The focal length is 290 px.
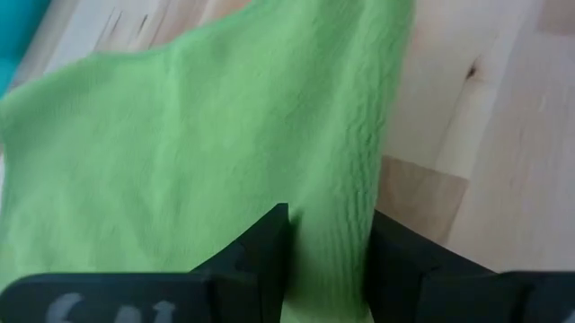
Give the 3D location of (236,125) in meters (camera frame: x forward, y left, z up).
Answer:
(0.159, 0.029, 0.022)

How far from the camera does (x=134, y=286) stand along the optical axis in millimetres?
35

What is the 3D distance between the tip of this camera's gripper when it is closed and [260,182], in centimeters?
4.7

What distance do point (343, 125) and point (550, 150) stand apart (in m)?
0.097

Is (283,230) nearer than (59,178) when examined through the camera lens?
Yes

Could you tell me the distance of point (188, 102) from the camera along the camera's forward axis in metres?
0.173

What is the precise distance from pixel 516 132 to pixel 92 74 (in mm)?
256

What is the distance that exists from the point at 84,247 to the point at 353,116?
180mm

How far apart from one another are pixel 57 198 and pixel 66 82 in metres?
0.082

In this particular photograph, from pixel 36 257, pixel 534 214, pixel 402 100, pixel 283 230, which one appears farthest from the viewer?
pixel 36 257

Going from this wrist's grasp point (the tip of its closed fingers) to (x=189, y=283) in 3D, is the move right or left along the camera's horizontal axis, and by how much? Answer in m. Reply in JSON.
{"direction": "left", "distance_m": 0.022}

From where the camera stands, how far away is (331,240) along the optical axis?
8.7 centimetres

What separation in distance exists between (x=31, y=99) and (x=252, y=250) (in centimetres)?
23.1

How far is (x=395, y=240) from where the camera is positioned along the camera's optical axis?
2.83 inches

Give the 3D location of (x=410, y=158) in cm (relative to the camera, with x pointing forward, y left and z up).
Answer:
(13.8, -5.7, 0.3)

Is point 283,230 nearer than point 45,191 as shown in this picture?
Yes

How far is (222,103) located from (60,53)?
17.0 cm

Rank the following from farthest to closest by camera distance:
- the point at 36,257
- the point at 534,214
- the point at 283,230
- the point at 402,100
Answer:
1. the point at 36,257
2. the point at 402,100
3. the point at 534,214
4. the point at 283,230

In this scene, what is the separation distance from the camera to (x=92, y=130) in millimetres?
195

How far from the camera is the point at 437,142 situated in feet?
0.447

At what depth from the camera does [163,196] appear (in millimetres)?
165

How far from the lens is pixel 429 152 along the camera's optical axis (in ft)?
0.447

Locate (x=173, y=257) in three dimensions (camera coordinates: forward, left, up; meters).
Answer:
(0.155, 0.062, -0.050)

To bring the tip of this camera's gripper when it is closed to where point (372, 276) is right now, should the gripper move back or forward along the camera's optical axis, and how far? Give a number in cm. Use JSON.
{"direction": "back", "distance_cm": 2.8}

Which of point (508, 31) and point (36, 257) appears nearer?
point (508, 31)

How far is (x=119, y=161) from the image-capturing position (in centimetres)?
18.2

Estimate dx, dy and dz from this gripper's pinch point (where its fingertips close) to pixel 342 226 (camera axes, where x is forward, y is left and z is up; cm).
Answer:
(-2.2, -0.6, 0.0)
